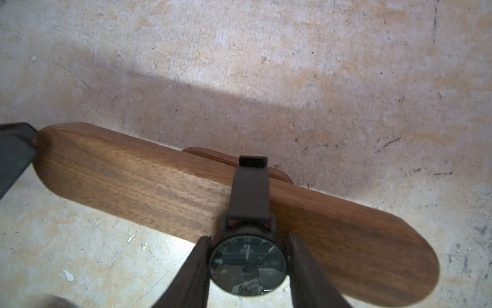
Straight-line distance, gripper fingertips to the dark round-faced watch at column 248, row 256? Around 1.6 centimetres.
